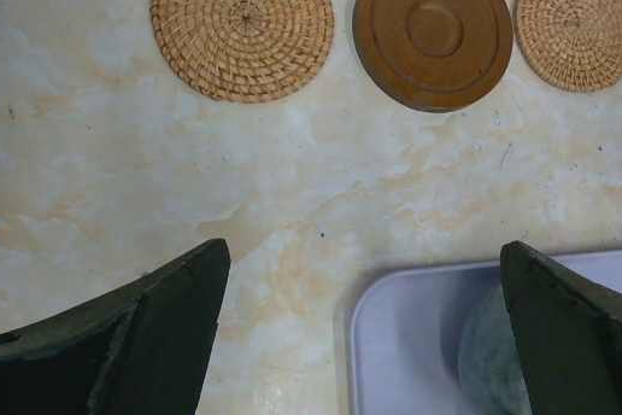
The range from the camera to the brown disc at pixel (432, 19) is 30.7 cm.
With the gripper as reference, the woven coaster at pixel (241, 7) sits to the left.
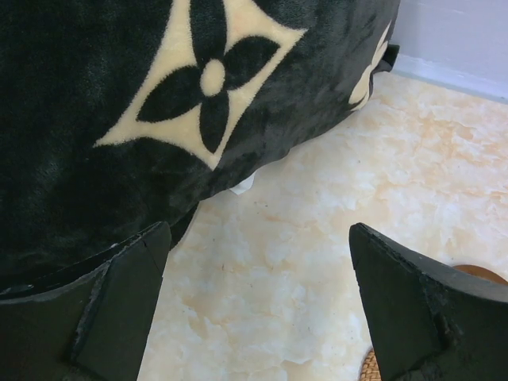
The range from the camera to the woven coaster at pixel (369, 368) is 30.5 cm.
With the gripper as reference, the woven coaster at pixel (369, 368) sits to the right.
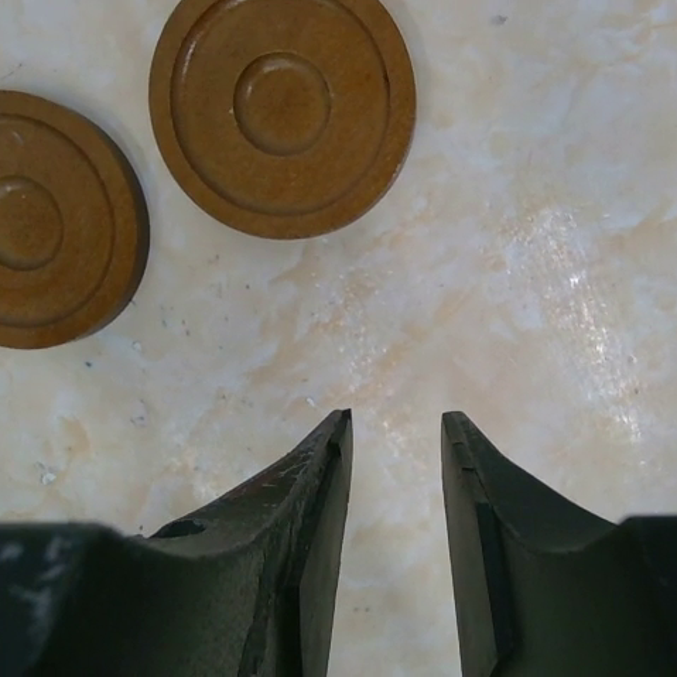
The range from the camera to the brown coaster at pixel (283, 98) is 22.5 cm.
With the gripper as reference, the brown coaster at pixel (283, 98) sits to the left.
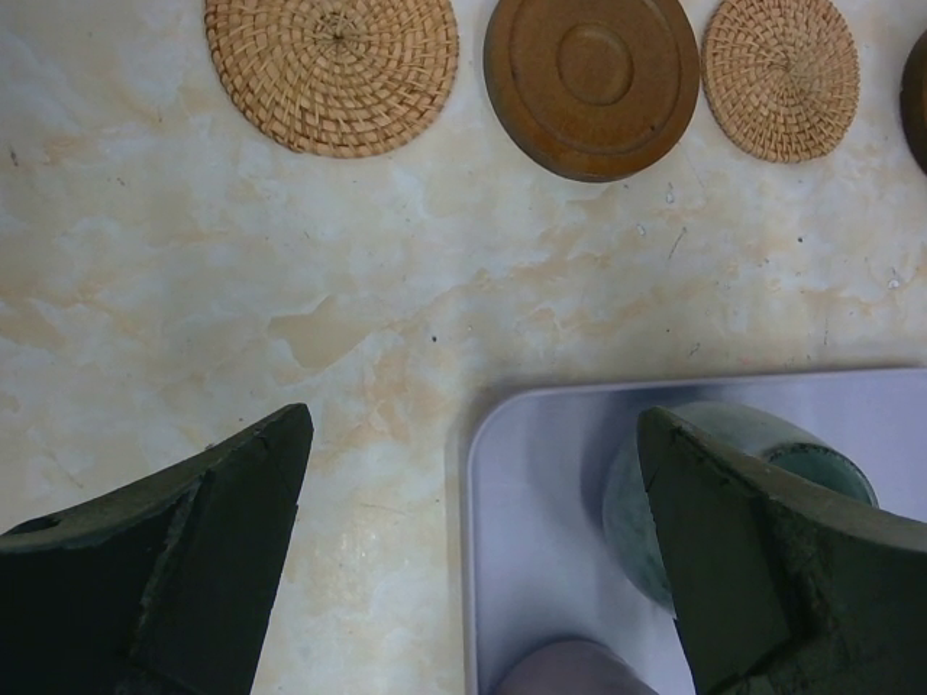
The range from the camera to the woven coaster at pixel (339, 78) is 24.3 cm.
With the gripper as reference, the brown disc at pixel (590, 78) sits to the right.
